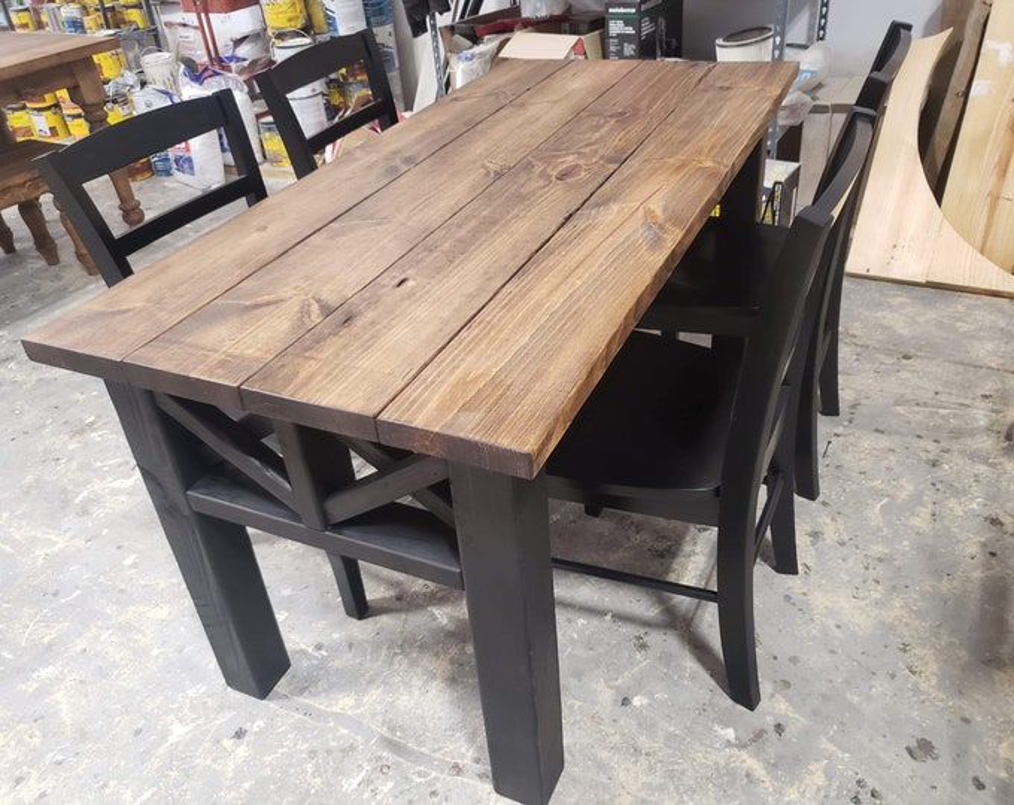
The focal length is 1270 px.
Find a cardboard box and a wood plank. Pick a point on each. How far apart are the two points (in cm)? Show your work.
Cardboard box: pixel (553, 45), depth ≈ 461.1 cm
Wood plank: pixel (264, 231), depth ≈ 282.7 cm
Gap across the image ≈ 115.7 cm
Depth gap = 461.1 − 282.7 = 178.4 cm
Straight-line distance = √(gap across the image² + depth gap²) = √(115.7² + 178.4²) = 212.6 cm
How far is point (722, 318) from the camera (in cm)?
306.2
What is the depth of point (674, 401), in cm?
293.2
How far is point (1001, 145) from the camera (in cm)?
424.0
